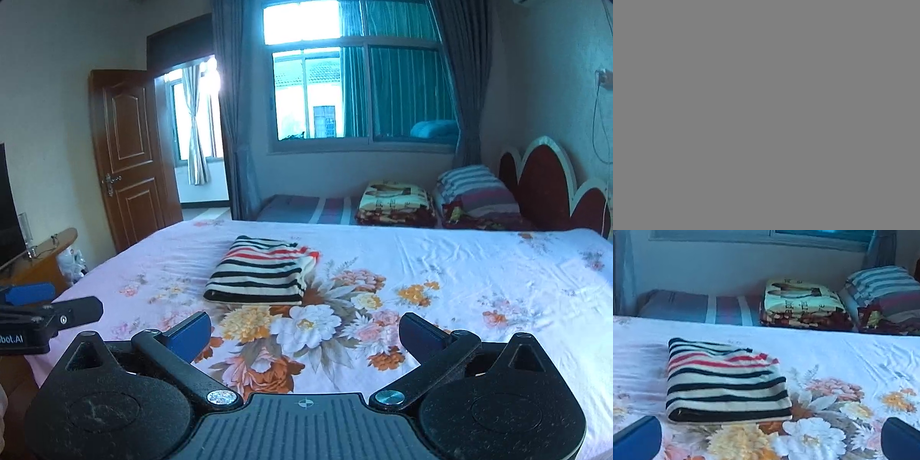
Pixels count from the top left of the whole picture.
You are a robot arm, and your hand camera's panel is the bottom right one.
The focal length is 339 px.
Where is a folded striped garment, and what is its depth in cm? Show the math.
Position in the image: (724, 381)
Opposite edges: (666, 380), (786, 385)
Apparent size = √((786 − 666)² + (385 − 380)²) = 120 px
Physical size ≈ 22.4 cm
Distance from the camera = focal length × physical size ÷ apparent size = 339 × 22.4 ÷ 120 = 63.3 cm
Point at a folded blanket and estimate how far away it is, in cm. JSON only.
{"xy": [802, 303], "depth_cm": 189.8}
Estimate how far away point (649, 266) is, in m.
2.263
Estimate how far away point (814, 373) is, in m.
0.801
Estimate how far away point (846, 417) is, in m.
0.630
